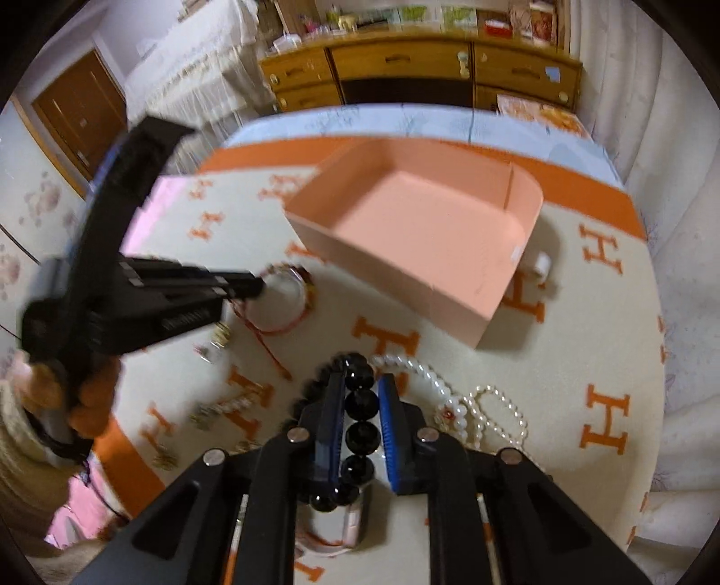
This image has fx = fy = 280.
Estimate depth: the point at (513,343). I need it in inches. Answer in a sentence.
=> The range from the camera to the point at (513,343) is 6.4 in.
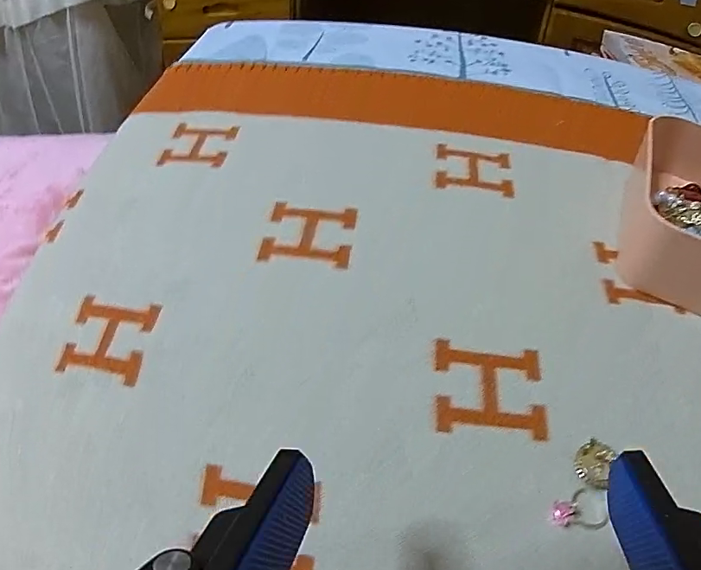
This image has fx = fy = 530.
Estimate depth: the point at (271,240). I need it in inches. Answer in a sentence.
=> The range from the camera to the point at (271,240) is 10.5 in.
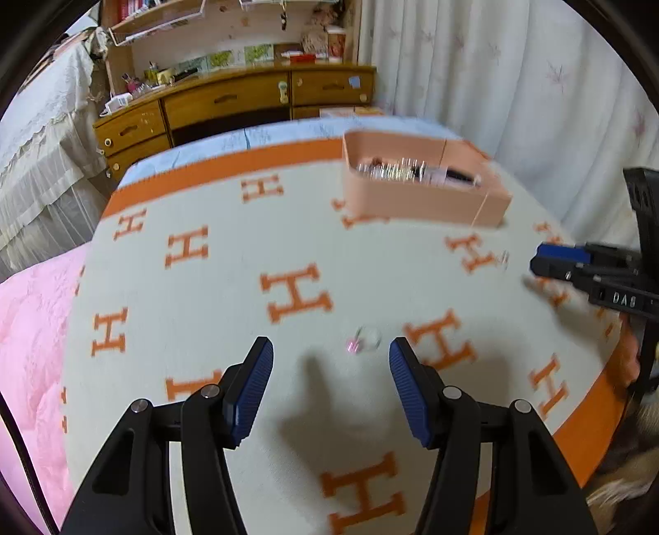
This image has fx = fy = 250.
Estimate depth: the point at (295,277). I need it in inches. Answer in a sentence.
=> The range from the camera to the point at (295,277) is 7.7 in.
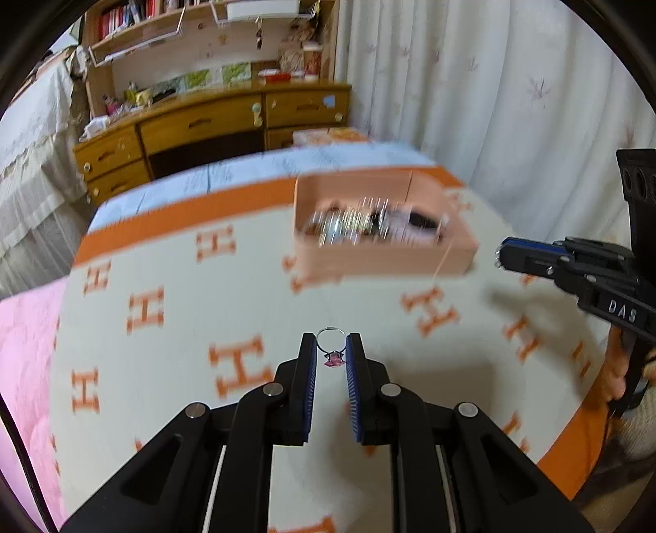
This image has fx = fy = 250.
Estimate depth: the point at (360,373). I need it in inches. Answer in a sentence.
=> The range from the camera to the point at (360,373) is 3.5 in.
